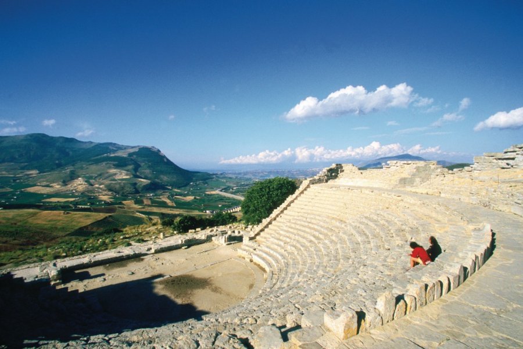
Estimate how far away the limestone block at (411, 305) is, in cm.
431.6
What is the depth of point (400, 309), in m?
4.223
